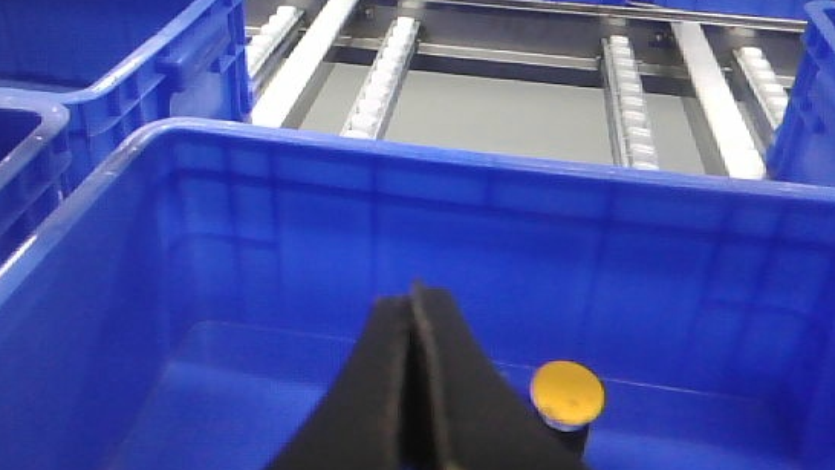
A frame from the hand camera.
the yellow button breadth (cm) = 4
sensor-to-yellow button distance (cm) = 40
